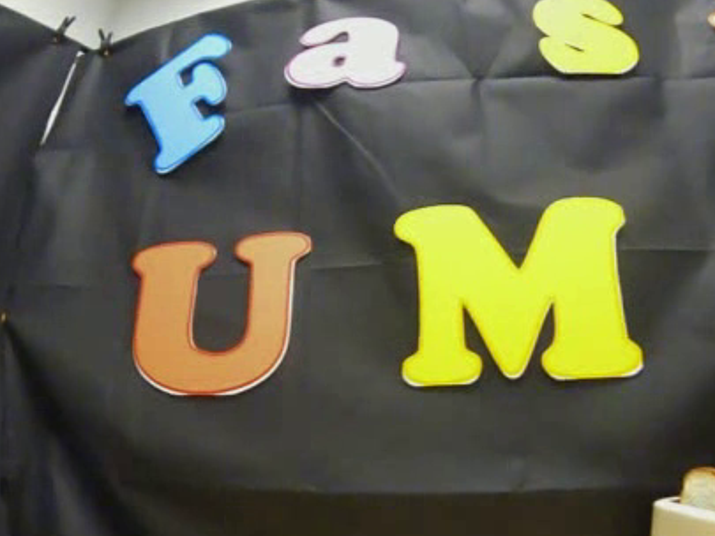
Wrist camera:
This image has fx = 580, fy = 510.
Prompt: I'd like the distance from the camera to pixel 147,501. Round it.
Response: 74 cm

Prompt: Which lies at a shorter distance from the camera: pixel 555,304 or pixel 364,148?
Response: Pixel 555,304

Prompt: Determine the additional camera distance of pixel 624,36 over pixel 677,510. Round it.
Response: 28 cm

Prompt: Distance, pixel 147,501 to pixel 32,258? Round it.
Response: 56 cm

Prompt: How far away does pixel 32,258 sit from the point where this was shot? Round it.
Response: 94 cm

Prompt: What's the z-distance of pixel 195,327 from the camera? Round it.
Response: 85 cm

